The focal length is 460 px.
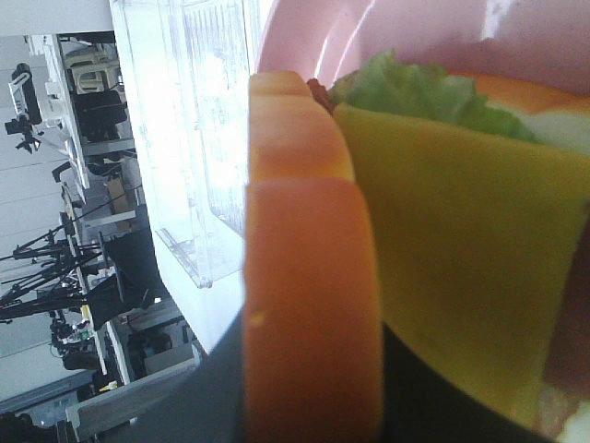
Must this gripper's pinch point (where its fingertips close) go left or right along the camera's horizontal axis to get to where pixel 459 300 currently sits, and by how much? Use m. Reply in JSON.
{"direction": "right", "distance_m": 0.042}

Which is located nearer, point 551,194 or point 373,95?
point 551,194

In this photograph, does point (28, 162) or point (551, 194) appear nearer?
point (551, 194)

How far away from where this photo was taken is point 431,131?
0.120m

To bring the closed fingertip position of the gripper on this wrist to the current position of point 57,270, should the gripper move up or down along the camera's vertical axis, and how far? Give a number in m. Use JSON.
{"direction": "down", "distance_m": 0.425}

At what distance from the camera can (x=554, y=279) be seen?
10.0 cm

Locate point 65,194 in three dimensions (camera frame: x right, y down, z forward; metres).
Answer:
(-1.761, -0.077, 3.571)

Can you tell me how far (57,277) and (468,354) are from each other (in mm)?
3455

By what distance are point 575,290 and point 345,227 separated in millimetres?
60

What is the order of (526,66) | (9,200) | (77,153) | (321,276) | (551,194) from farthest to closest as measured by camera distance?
(9,200) > (77,153) > (526,66) > (551,194) > (321,276)

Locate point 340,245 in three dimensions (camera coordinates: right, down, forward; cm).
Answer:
(0.7, 0.6, 6.8)

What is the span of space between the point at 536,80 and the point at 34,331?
443.5 centimetres

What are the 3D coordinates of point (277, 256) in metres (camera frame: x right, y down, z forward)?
(-0.003, 0.007, 0.066)

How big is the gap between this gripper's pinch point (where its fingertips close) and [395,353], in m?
0.040

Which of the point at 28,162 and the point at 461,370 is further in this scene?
the point at 28,162

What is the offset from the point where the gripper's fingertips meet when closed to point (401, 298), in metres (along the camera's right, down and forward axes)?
(0.032, -0.003, 0.019)

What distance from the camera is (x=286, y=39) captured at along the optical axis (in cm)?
18.8

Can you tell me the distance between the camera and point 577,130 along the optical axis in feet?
0.315

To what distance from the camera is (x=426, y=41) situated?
0.147m

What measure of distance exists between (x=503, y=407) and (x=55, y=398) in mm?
4624

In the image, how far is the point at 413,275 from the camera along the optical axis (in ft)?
0.434

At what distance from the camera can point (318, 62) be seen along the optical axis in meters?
0.195

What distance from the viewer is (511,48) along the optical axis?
12.4 centimetres

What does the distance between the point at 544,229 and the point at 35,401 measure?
466.2 centimetres

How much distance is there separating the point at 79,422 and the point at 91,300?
1126mm

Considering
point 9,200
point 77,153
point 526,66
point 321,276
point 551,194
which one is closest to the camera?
point 321,276

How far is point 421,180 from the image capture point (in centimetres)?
12.7
